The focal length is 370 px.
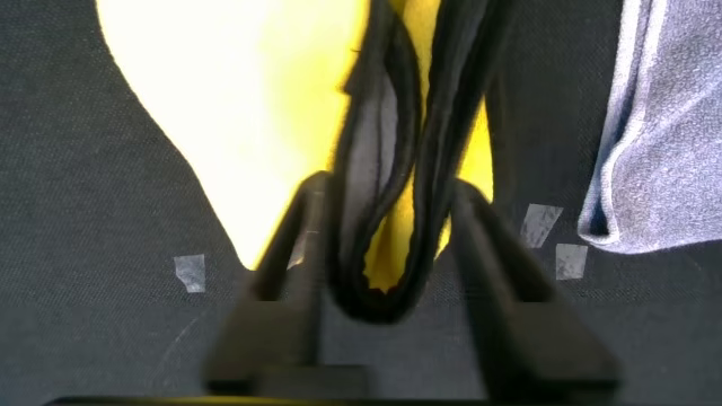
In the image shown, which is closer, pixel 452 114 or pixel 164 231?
pixel 452 114

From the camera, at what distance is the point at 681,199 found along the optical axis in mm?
195

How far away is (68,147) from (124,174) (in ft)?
0.094

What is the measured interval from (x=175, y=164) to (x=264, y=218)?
6.6cm

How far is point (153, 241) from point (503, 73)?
0.207 metres

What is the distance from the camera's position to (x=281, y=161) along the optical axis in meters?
0.142

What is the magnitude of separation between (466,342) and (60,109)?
268 millimetres

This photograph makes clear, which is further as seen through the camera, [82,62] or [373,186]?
[82,62]

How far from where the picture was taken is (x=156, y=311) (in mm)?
223

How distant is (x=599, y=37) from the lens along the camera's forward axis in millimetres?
174

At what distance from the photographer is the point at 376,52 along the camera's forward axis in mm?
124

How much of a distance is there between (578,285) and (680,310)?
8.1 cm

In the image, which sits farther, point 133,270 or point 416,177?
point 133,270

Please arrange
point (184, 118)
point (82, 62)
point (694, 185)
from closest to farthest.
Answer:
point (184, 118) → point (82, 62) → point (694, 185)

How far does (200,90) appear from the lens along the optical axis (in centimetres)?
13.8

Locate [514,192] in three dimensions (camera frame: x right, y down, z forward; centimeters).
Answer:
(9.0, -0.5, 20.4)

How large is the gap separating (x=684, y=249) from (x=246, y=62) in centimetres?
27.4

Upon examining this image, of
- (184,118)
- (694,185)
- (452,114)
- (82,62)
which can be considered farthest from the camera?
(694,185)

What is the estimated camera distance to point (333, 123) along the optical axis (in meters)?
0.135

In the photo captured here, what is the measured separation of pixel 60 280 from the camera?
0.211 metres

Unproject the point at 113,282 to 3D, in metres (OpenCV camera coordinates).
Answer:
(-0.142, 0.048, 0.213)

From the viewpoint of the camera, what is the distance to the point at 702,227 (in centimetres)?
20.1

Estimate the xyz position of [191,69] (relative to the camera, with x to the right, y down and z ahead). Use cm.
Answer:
(-6.0, -4.9, 13.4)
